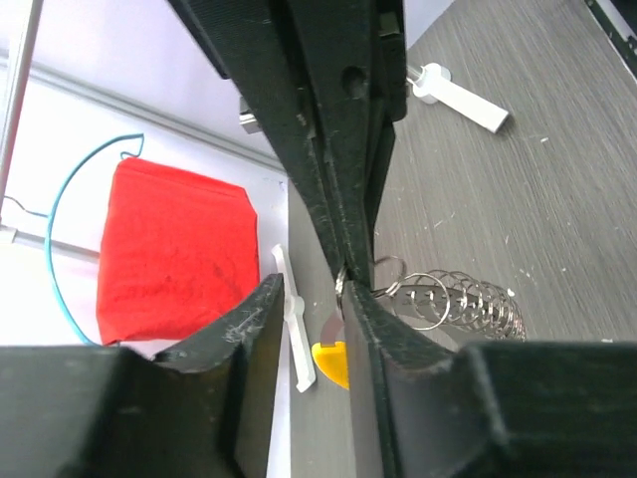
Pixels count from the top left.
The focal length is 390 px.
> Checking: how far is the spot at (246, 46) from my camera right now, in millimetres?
112
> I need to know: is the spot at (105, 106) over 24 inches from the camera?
Yes
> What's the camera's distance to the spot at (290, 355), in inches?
32.5
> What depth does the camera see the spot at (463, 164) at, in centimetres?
54.9
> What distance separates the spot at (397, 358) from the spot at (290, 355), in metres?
0.786
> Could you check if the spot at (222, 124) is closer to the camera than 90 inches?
Yes
